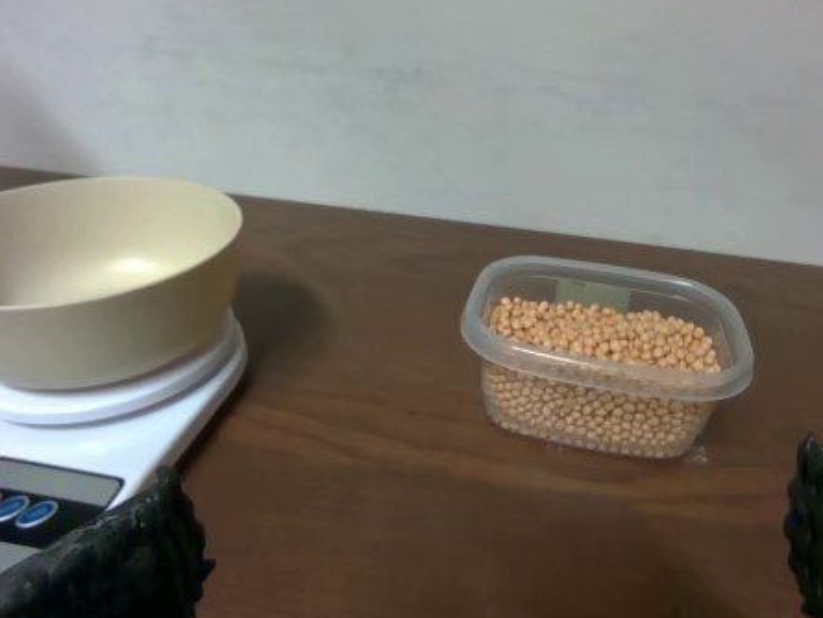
Which of the bowl near [65, 278] and the white scale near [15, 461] has the smaller distance to the fingertips?
=> The white scale is the closer one.
